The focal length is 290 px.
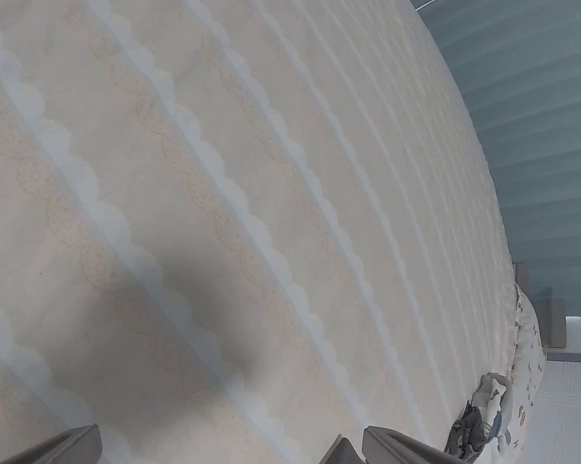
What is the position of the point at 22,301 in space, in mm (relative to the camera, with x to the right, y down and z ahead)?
(-120, 26, 91)

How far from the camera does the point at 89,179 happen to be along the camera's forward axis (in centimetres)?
12.6

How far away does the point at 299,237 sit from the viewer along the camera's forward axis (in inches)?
8.72

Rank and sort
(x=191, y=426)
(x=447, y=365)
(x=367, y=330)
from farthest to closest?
1. (x=447, y=365)
2. (x=367, y=330)
3. (x=191, y=426)

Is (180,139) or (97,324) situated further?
(180,139)

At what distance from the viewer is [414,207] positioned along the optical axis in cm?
38.5

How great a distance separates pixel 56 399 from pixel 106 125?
0.147 meters

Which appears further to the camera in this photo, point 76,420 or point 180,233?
point 180,233

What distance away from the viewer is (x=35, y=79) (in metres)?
0.112

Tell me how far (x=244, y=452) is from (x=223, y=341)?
8.1 cm

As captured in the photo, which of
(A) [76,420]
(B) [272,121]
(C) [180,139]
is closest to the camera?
(A) [76,420]

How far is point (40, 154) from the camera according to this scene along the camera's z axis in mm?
110

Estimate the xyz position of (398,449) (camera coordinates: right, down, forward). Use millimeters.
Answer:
(34, 59, 66)

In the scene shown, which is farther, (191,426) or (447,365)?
(447,365)

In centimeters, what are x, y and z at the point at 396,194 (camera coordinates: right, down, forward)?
(13.0, -4.8, 35.4)

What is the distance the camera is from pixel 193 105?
0.180 m

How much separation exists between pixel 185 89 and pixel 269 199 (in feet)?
0.312

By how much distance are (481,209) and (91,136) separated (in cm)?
88.5

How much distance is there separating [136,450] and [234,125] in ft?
0.708

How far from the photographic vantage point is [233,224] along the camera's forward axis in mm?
182

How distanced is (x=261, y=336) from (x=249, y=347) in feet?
0.039

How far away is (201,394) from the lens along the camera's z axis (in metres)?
0.142

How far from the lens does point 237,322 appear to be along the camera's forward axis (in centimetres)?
16.9
